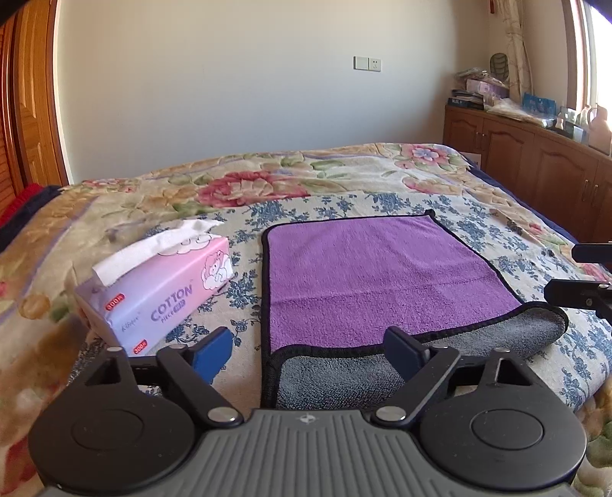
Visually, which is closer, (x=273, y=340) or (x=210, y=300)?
(x=273, y=340)

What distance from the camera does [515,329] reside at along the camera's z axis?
214 mm

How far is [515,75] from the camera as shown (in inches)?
42.69

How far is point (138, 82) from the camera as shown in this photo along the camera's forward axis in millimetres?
1153

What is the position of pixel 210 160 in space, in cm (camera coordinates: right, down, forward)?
(-31.8, -33.9, 84.5)

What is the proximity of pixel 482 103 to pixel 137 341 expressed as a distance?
1.914 metres

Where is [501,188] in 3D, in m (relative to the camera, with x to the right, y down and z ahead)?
(0.604, -0.239, 0.721)

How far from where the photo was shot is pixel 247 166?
2.601 ft

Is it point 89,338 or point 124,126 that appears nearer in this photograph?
point 89,338

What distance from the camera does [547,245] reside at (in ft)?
1.449

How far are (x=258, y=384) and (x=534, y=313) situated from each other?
0.915 ft

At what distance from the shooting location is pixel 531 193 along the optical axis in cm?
106.5

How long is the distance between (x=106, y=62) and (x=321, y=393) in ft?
6.314

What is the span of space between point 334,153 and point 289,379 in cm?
82.3

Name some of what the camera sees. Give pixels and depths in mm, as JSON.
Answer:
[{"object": "bed", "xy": [344, 180], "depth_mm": 707}, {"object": "towel", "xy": [375, 279], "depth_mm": 309}]

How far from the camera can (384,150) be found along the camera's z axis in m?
0.913

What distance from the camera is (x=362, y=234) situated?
407mm

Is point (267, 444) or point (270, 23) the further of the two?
point (270, 23)
